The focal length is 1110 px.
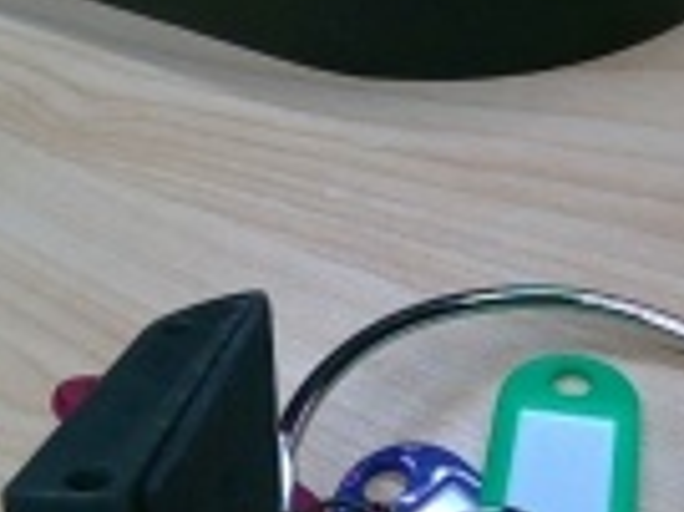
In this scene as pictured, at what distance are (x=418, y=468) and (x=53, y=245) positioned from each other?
0.294 ft

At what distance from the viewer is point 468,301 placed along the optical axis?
16.9 centimetres

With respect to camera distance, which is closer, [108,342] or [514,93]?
[108,342]

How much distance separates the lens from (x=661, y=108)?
21.7 cm

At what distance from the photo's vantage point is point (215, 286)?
19.8cm

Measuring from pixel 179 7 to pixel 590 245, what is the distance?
11.7cm

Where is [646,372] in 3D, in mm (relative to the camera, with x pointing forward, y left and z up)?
(168, -48, -18)

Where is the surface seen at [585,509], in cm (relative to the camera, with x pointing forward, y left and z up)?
(14.5, -3.3, -3.4)

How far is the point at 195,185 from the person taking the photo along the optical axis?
22.0 centimetres

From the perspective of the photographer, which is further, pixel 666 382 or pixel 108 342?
pixel 108 342

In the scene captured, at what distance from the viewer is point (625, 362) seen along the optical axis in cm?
17.1

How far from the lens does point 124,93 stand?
0.809 feet

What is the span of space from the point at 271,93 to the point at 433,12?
0.039 metres

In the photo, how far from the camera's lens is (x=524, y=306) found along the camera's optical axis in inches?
6.84

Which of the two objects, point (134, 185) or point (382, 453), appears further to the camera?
point (134, 185)

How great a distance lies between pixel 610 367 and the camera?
0.167 m

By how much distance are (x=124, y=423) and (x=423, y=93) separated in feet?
0.534

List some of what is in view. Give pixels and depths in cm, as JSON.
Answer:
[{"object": "tray", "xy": [443, 7], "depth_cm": 22.2}, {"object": "green tag", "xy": [559, 473], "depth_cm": 15.1}]
